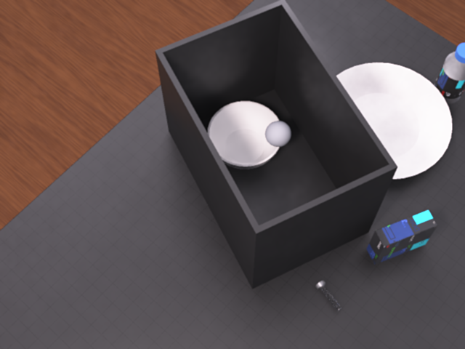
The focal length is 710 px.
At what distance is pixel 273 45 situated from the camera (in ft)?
3.555

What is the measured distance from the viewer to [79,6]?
2321mm

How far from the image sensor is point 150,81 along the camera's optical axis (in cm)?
219.1

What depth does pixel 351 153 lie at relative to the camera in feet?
3.266

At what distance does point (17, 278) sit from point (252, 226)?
1.340 feet

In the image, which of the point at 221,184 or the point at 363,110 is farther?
the point at 363,110

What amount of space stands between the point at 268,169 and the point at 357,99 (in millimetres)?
200

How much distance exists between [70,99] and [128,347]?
129.2cm

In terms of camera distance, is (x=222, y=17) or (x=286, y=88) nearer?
(x=286, y=88)

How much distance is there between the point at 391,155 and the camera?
3.741 ft

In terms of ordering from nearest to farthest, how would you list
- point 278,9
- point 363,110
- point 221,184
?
point 221,184 → point 278,9 → point 363,110

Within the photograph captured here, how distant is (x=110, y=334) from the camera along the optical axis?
1018 millimetres

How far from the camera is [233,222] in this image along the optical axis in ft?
3.145

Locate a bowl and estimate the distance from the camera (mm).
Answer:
[243, 134], 1155 mm

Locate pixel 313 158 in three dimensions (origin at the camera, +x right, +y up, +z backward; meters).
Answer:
(0.130, 0.026, -1.140)

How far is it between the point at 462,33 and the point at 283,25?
4.656 ft

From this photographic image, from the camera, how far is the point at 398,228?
3.304 ft

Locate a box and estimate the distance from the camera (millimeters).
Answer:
[401, 236], 1002 millimeters

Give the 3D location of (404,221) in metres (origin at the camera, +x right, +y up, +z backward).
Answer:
(0.245, -0.067, -1.012)
